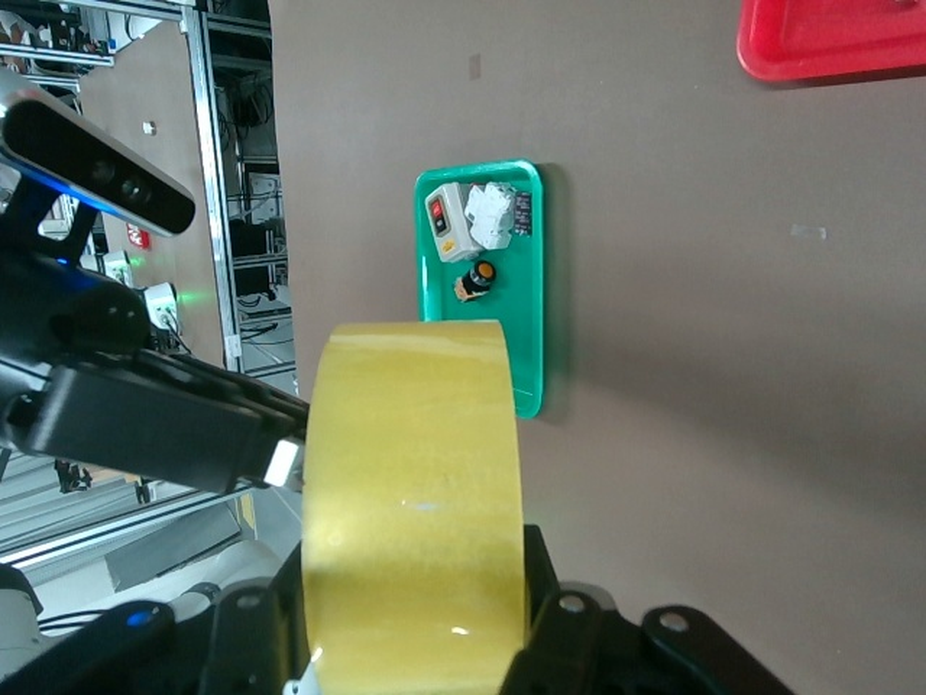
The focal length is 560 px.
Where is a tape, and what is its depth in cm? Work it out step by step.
Location: (413, 542)
Edge pixels: (304, 512), (520, 507)
Size in pixels = √((520 - 304)² + (512 - 507)²) = 216 px
Actual size ≈ 4.4 cm
Distance from the camera = focal length × actual size / size in pixels = 560 × 4.4 / 216 = 11.4 cm
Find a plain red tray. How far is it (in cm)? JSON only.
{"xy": [792, 39], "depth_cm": 44.6}
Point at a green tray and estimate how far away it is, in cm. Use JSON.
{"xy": [512, 303], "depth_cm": 75.5}
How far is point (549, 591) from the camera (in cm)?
12.1
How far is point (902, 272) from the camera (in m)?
0.43
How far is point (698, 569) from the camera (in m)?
0.62
